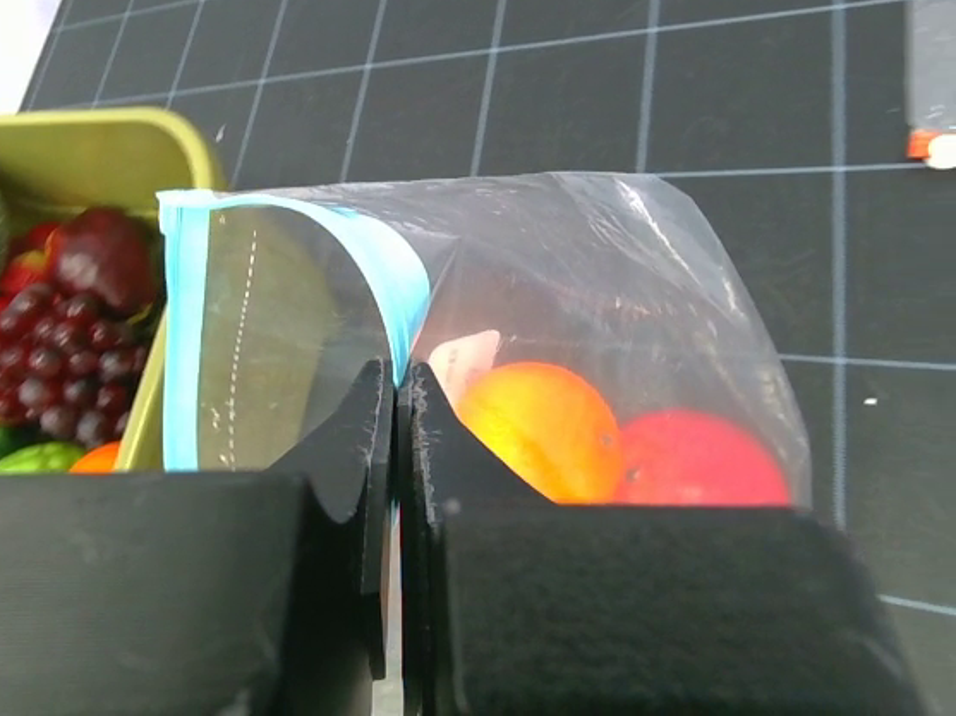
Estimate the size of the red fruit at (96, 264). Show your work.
Physical size ≈ 6.3 cm
Opposite edges: (54, 273), (149, 253)
Size in pixels = √((149 − 54)² + (273 − 253)²) = 97 px
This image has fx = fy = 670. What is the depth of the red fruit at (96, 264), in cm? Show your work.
Depth = focal length × physical size ÷ size in pixels = 670 × 6.3 ÷ 97 = 43.5 cm
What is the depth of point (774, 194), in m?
0.372
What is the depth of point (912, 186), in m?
0.345
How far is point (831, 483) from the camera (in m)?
0.318
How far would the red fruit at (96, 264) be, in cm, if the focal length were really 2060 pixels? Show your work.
Depth = focal length × physical size ÷ size in pixels = 2060 × 6.3 ÷ 97 = 133.8 cm
